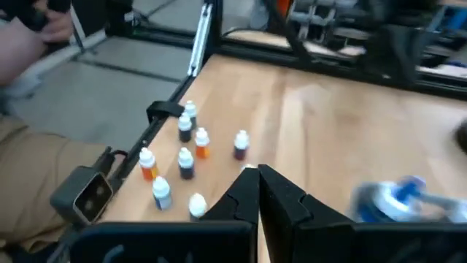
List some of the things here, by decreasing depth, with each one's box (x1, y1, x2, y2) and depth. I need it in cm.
1. small dropper bottle: [185, 100, 197, 129]; 34.5 cm
2. small dropper bottle: [178, 113, 192, 142]; 33.2 cm
3. small dropper bottle: [234, 130, 250, 161]; 31.4 cm
4. small dropper bottle: [196, 127, 209, 159]; 31.1 cm
5. small dropper bottle: [178, 148, 194, 180]; 28.4 cm
6. small dropper bottle: [139, 148, 158, 181]; 27.9 cm
7. small dropper bottle: [153, 176, 172, 210]; 25.2 cm
8. small dropper bottle: [189, 193, 207, 221]; 24.1 cm
9. blue and white object: [349, 176, 467, 224]; 19.8 cm

